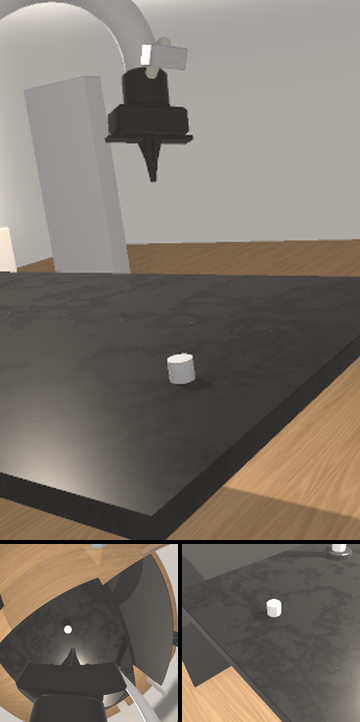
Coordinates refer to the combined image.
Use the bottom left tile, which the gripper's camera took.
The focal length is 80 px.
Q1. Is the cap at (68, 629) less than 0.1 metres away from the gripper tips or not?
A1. No.

